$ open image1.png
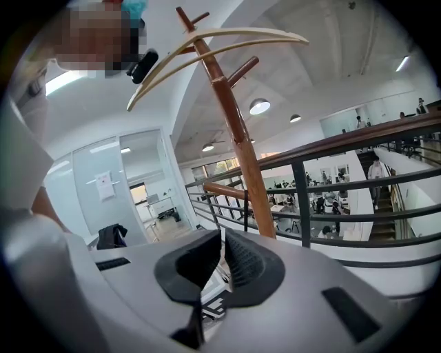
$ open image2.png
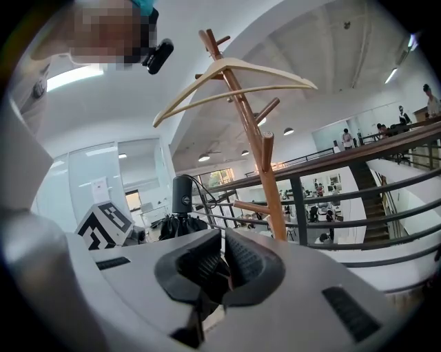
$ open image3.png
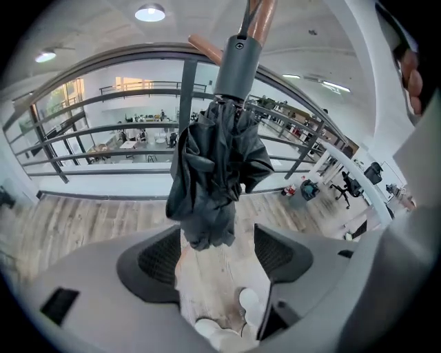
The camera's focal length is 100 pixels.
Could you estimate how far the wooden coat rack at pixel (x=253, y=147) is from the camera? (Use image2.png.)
It's roughly 0.24 meters from the lens.
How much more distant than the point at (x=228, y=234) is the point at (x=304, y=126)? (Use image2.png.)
Roughly 3.94 meters farther from the camera.
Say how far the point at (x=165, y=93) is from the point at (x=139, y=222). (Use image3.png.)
0.90 meters or so.
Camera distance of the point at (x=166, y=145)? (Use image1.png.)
Looks like 2.05 meters.
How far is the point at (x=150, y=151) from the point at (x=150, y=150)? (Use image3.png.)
About 0.01 meters apart.
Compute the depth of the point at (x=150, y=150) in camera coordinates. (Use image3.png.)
0.57 meters, roughly.
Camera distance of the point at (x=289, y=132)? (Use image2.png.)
It's roughly 4.43 meters from the lens.
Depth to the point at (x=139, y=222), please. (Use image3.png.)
I'd estimate 0.67 meters.
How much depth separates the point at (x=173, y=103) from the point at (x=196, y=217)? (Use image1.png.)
It's 0.61 meters farther away.
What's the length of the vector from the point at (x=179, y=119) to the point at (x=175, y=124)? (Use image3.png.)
roughly 0.04 meters
